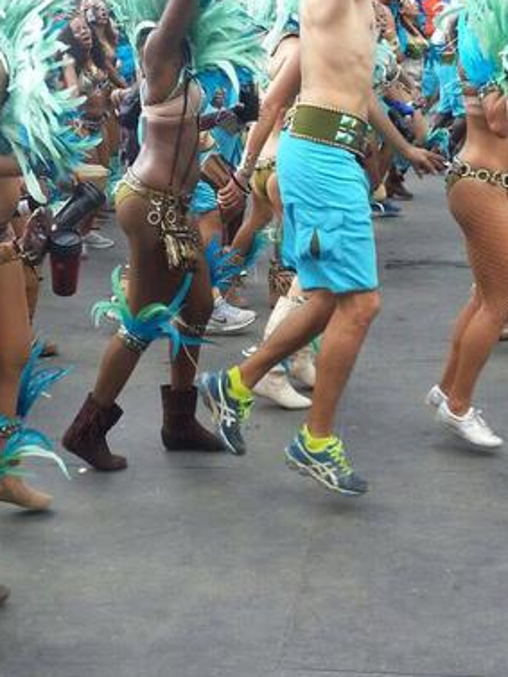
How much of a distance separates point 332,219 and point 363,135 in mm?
321

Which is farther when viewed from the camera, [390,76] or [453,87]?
[390,76]

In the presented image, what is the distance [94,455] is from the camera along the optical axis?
15.3 ft

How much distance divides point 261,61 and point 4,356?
4.71 ft

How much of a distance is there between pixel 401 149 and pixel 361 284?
0.55 meters

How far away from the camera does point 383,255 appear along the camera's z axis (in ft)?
29.1

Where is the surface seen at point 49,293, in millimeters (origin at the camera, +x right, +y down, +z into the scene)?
(-1235, -272, 7784)

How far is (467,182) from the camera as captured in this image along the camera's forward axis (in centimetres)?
475

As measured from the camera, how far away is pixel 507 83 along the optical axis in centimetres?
460

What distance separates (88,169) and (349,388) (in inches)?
79.1

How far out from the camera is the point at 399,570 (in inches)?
151

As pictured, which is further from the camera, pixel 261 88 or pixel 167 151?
pixel 261 88

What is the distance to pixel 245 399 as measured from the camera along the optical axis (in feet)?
14.5

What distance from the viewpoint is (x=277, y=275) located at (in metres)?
6.07

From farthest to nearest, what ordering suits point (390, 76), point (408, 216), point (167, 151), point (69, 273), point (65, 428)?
point (408, 216) → point (390, 76) → point (65, 428) → point (167, 151) → point (69, 273)

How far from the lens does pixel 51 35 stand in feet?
13.5

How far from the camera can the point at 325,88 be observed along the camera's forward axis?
4178mm

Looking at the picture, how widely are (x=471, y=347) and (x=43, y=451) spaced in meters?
1.72

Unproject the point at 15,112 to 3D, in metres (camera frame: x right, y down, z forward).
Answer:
(-0.72, -0.68, 3.85)

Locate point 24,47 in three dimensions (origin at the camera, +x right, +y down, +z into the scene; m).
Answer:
(-0.71, -0.90, 3.96)

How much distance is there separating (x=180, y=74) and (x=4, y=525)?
1613mm

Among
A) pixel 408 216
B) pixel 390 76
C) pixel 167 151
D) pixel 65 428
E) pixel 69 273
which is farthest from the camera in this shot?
pixel 408 216

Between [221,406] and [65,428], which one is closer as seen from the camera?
[221,406]
